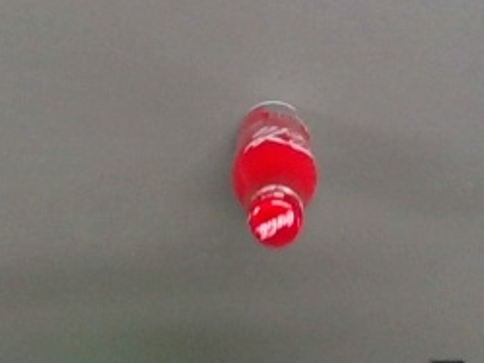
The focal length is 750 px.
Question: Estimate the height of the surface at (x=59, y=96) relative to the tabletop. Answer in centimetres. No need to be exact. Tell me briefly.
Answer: Its height is 0 cm.

